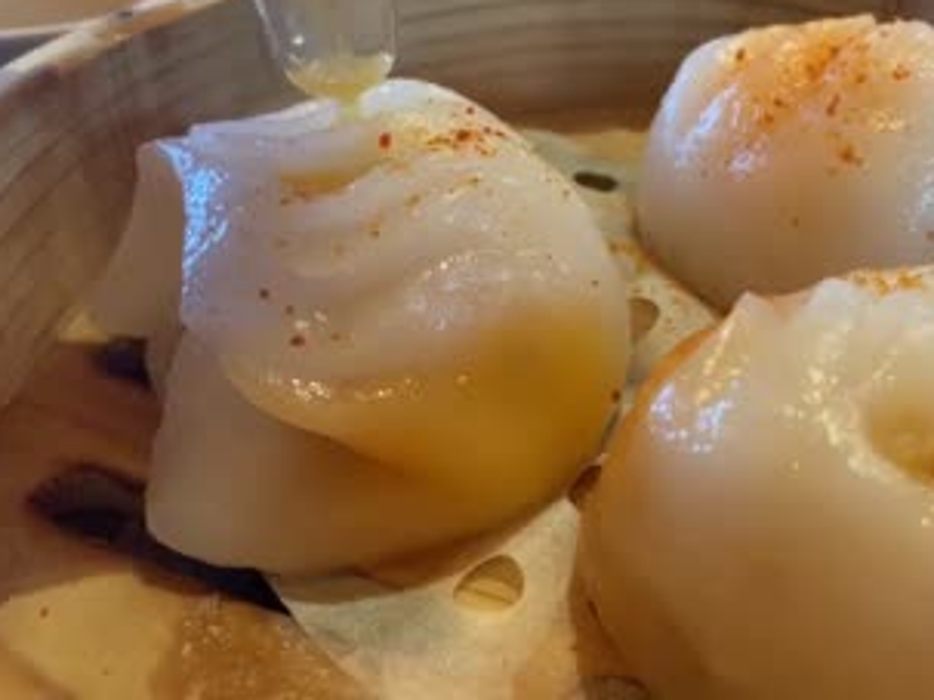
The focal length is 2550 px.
true width of the dumpling at (362, 328): 2.0 inches.
